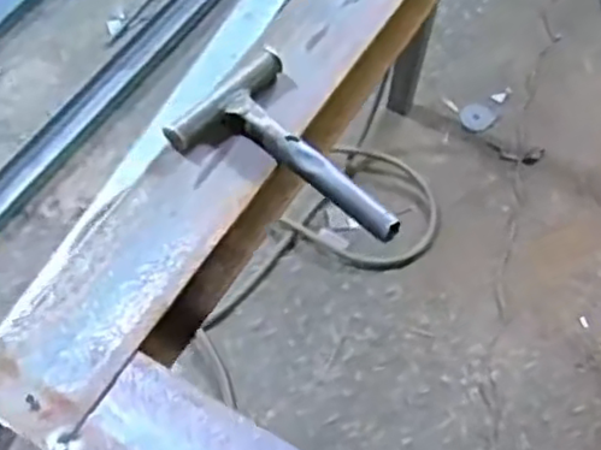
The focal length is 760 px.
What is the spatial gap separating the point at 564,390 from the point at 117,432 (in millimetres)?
995

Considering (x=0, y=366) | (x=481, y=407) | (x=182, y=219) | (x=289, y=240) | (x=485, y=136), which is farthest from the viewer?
(x=485, y=136)

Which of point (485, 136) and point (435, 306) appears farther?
point (485, 136)

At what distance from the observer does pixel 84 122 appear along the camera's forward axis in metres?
1.706

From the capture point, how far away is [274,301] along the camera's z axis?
1506 mm

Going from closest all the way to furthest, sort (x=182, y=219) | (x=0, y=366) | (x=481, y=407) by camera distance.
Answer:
(x=0, y=366)
(x=182, y=219)
(x=481, y=407)

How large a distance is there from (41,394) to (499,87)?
1405 millimetres

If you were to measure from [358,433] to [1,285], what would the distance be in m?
0.760

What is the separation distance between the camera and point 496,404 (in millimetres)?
1392

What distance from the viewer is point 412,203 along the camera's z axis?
5.187 feet

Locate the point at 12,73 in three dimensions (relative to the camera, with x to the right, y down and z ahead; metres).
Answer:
(-0.660, -0.347, 1.785)

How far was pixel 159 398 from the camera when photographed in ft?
2.009

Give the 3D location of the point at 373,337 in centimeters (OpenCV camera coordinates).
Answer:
(14.3, 21.9, 147.4)

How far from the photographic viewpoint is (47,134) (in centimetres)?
169.5

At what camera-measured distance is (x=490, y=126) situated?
5.610ft

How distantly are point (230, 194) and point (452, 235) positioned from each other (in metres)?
0.945

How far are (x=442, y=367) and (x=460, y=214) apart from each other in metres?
0.336

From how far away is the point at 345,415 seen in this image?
54.38 inches

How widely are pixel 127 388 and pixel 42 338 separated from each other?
3.28 inches

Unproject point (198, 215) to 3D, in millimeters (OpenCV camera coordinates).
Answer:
(-92, -8, 693)

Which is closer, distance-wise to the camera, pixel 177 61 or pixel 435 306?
pixel 435 306

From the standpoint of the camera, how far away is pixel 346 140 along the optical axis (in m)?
1.677

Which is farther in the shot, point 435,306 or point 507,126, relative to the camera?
point 507,126
